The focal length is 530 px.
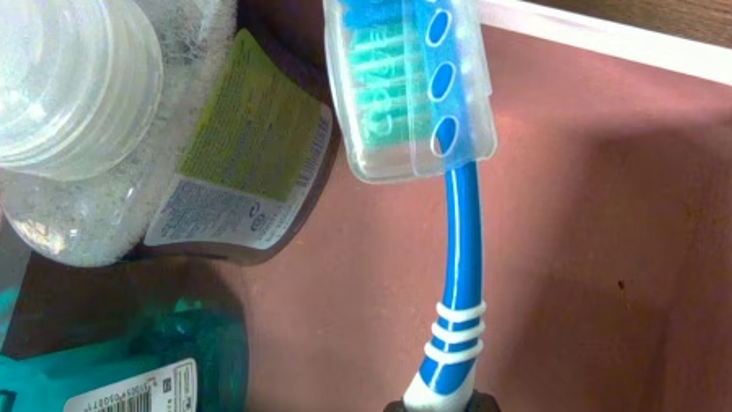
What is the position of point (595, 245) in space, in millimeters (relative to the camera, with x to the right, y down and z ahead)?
(87, 15, 192)

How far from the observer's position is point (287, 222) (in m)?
0.20

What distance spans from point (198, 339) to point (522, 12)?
15.3 cm

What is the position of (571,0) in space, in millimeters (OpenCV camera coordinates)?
(82, -81, 207)

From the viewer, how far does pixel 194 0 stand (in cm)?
12.9

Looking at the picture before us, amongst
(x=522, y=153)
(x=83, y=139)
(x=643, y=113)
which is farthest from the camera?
(x=522, y=153)

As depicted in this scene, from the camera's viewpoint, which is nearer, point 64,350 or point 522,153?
point 64,350

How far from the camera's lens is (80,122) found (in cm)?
10.7

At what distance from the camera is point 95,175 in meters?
0.12

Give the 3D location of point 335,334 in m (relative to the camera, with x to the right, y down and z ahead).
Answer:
(-0.012, 0.052, 0.213)

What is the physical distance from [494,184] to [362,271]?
6.3cm

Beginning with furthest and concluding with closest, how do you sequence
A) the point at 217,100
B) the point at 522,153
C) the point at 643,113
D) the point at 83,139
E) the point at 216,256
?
the point at 522,153, the point at 216,256, the point at 643,113, the point at 217,100, the point at 83,139

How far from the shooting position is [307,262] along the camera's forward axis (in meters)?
0.22

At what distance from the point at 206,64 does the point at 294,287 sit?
0.370ft

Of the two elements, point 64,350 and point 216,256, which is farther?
point 216,256

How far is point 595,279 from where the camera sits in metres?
0.19

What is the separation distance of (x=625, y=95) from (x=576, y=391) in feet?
0.36

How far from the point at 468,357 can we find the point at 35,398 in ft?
0.34

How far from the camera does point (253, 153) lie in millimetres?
156

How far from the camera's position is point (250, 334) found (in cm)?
22.1

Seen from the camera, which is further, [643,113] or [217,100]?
[643,113]

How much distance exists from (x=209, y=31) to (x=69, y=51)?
3.4 cm

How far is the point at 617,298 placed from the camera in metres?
0.19
